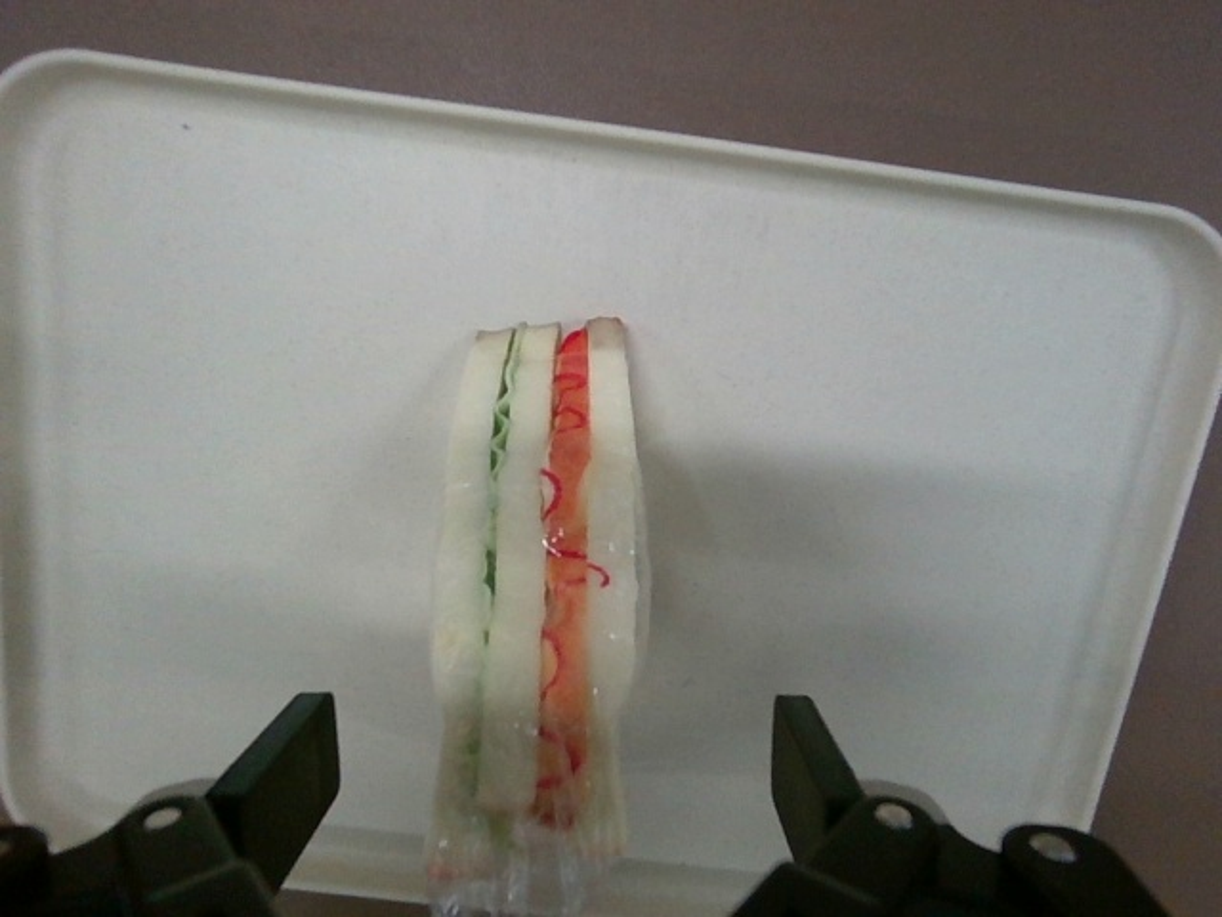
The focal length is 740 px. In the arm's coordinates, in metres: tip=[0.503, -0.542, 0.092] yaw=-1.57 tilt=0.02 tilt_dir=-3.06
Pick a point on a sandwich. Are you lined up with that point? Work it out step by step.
Sandwich: at (545, 533)
Spot straight below the gripper: (561, 705)
Error right in the picture ≈ -0.005 m
Error up in the picture ≈ 0.032 m
Picture right, in the arm's axes = (cos(yaw), sin(yaw)) = (cos(-1.57), sin(-1.57)) = (0.001, -1.000)
Picture up, in the arm's axes = (-sin(yaw), cos(yaw)) = (1.000, 0.001)
Move = error right × picture right + error up × picture up = -0.005 × (0.001, -1.000) + 0.032 × (1.000, 0.001) = (0.032, 0.005) m
Goal = tip + move = (0.503, -0.542) + (0.032, 0.005) = (0.535, -0.537) m
Distance to move = √(0.032² + 0.005²) = 0.032 m
Lined up (within 0.02 m)? 0.032 ≥ 0.02, so no
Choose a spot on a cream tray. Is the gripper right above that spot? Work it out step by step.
Cream tray: at (919, 423)
Spot straight below the gripper: (561, 705)
Error right in the picture ≈ 0.110 m
Error up in the picture ≈ 0.052 m
Picture right, in the arm's axes = (cos(yaw), sin(yaw)) = (cos(-1.57), sin(-1.57)) = (0.001, -1.000)
Picture up, in the arm's axes = (-sin(yaw), cos(yaw)) = (1.000, 0.001)
Move = error right × picture right + error up × picture up = 0.110 × (0.001, -1.000) + 0.052 × (1.000, 0.001) = (0.052, -0.110) m
Goal = tip + move = (0.503, -0.542) + (0.052, -0.110) = (0.555, -0.652) m
Distance to move = √(0.052² + (-0.110)²) = 0.122 m
Lined up (within 0.02 m)? 0.122 ≥ 0.02, so no
